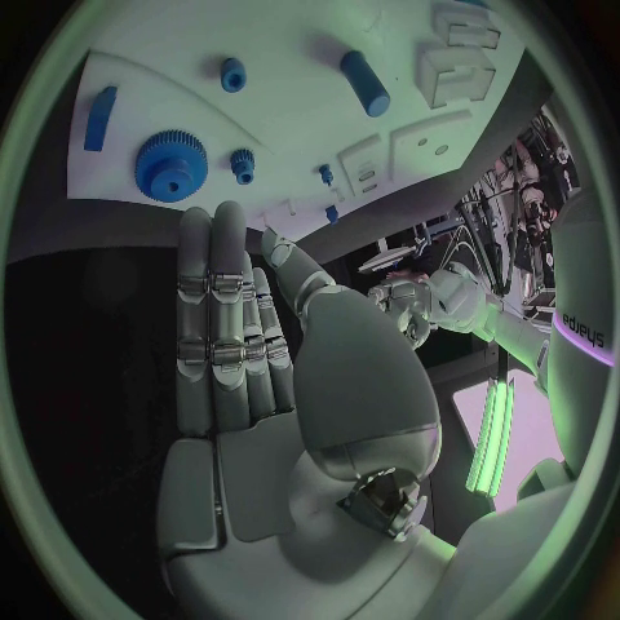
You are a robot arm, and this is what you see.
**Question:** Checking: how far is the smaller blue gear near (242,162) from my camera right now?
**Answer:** 12.0 centimetres.

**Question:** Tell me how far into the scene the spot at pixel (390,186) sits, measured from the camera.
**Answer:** 25.5 centimetres.

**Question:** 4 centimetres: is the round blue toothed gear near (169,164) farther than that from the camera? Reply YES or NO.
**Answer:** YES.

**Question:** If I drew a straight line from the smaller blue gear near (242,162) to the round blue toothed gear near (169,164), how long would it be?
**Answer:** 5.8 centimetres.

